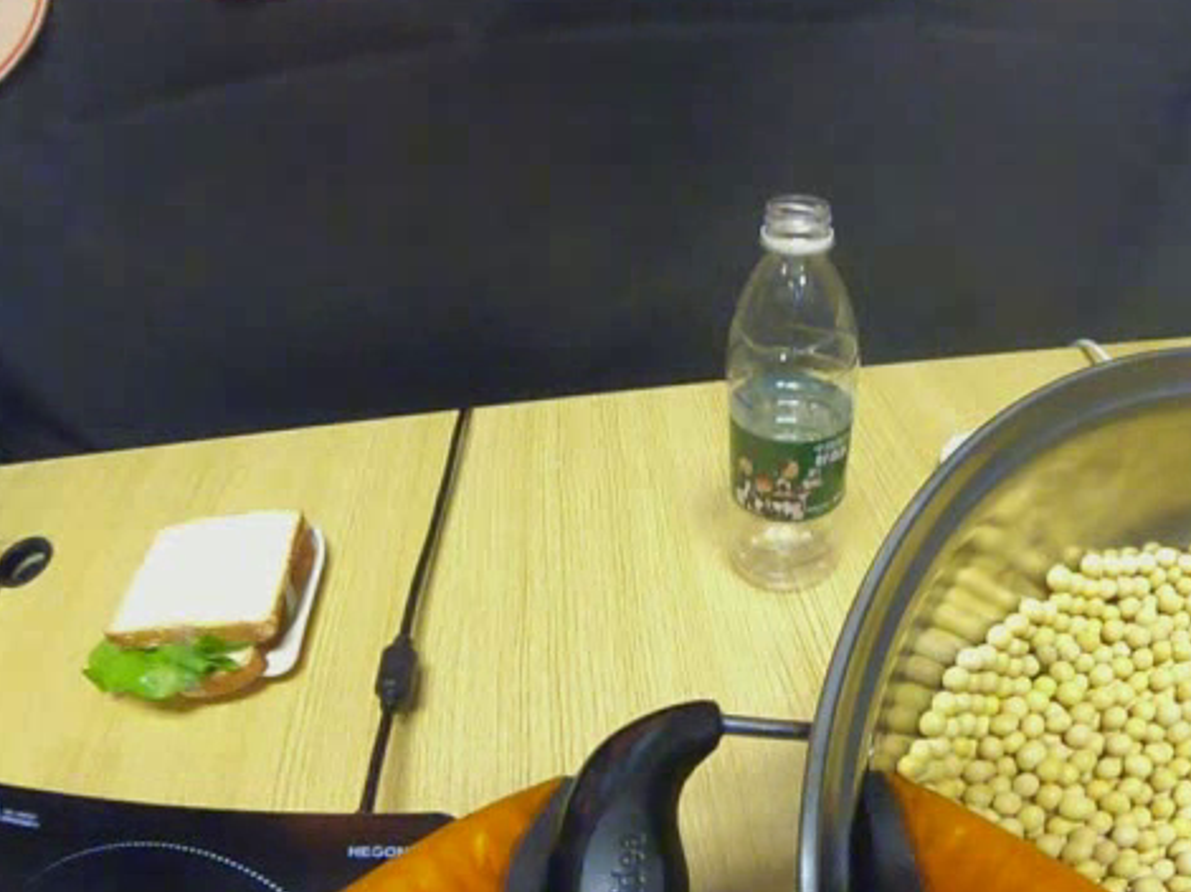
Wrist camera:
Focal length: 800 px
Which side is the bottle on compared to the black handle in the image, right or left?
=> Right
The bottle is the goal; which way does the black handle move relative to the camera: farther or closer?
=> Farther
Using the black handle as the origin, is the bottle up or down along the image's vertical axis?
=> Up
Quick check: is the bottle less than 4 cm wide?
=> No
